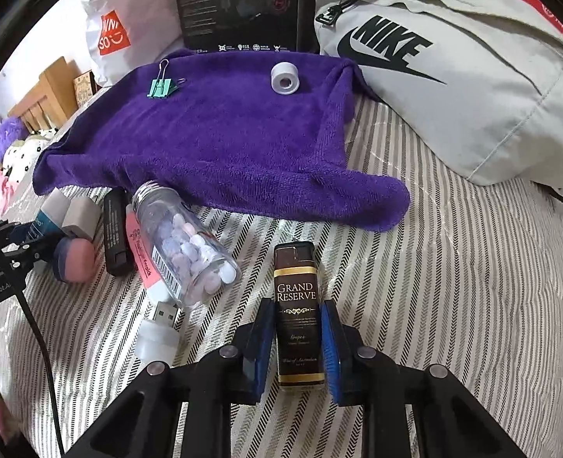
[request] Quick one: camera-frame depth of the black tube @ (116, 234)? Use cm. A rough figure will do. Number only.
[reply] 14
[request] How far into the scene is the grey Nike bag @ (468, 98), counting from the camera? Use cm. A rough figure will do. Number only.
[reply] 12
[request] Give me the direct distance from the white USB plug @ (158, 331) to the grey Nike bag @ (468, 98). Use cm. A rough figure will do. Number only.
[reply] 26
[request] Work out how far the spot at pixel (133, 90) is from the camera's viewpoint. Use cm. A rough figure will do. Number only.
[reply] 27
